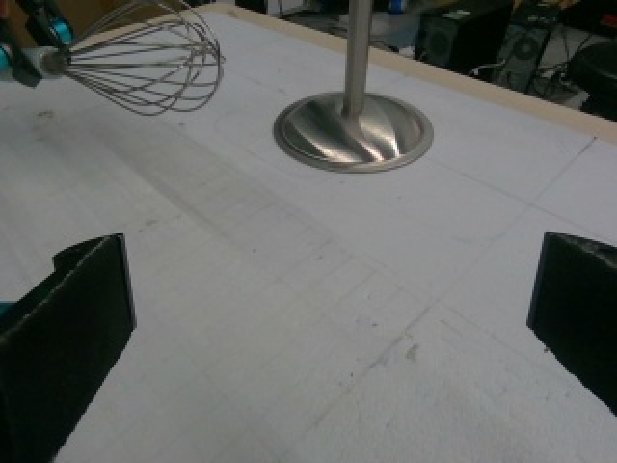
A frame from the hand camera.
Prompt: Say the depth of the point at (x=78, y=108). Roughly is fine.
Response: 437 mm

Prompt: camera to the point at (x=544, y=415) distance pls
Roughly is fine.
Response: 202 mm

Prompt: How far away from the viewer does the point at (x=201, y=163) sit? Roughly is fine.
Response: 359 mm

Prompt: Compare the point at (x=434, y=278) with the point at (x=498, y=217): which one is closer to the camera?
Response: the point at (x=434, y=278)

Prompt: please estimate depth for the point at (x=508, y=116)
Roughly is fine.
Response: 411 mm

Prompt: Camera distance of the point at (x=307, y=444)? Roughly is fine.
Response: 191 mm

